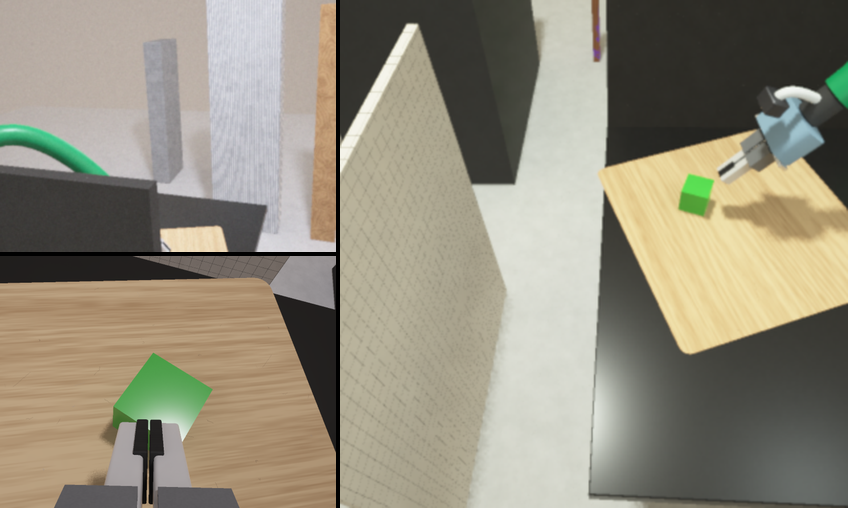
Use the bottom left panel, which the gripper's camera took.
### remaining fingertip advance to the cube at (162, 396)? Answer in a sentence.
Only counting the approach direction, the cube at (162, 396) is forward of the fingertip plane by 1.8 in.

